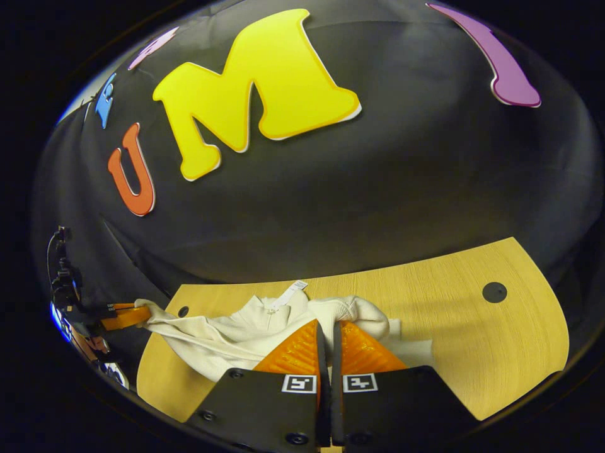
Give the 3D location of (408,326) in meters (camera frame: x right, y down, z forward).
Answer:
(0.186, 0.206, 0.286)

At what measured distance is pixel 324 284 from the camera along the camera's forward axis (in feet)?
1.534

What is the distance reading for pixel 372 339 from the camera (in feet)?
0.323

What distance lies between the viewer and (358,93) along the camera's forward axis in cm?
21.2

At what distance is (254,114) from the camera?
10.28 inches

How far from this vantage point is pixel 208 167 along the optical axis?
13.45 inches

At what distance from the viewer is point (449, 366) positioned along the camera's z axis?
176 millimetres

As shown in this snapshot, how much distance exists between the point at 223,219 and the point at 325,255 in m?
0.241

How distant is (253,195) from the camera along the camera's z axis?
0.361 meters

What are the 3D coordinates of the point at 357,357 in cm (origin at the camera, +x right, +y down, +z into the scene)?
(2.6, 7.7, 8.1)

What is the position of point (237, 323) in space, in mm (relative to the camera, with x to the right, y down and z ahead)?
(-170, 269, 431)

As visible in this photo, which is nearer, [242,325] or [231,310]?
[242,325]

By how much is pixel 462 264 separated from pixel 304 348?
0.427 meters

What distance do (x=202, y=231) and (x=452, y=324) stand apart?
1.923 feet

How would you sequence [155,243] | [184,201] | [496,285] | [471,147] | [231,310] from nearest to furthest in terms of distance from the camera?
[471,147] → [496,285] → [184,201] → [231,310] → [155,243]

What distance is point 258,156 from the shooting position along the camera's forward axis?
0.307 meters

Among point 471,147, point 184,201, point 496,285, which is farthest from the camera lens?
point 184,201

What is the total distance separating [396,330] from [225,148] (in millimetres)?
467

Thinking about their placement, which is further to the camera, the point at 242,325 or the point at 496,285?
the point at 242,325

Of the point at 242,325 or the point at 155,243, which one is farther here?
the point at 155,243

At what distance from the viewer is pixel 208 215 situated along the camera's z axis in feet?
1.396

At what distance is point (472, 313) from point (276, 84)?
538mm

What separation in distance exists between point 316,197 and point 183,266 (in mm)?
578
